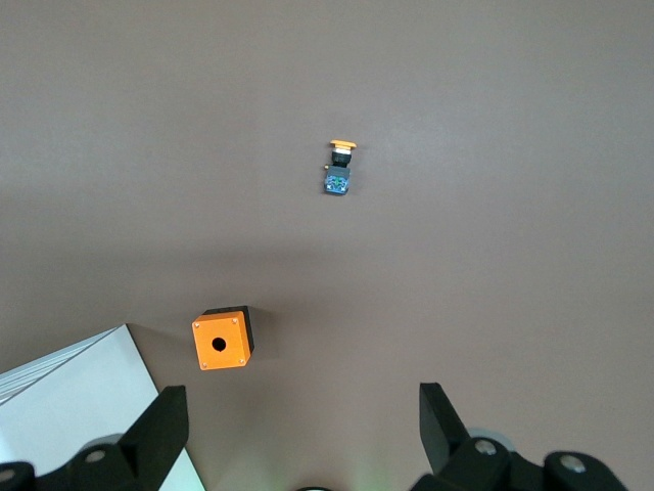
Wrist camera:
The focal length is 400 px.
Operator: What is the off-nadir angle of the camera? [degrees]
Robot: around 9°
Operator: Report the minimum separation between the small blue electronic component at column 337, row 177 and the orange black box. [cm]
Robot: around 22 centimetres
